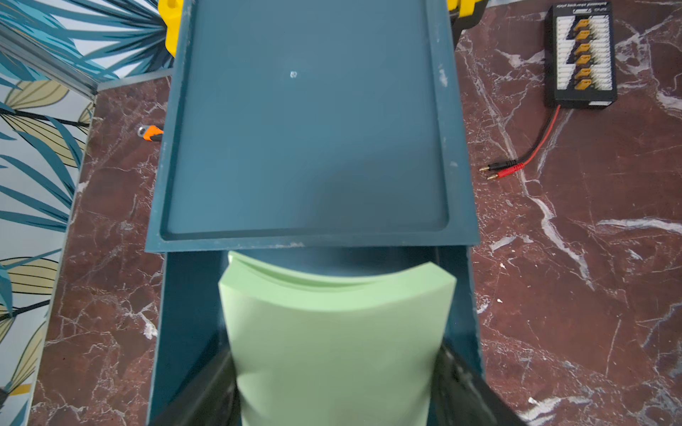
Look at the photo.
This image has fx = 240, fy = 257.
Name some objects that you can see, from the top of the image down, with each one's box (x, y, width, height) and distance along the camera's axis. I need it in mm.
blue metal box: [146, 0, 333, 252], 146 mm
black parallel charging board: [546, 1, 71, 108], 312 mm

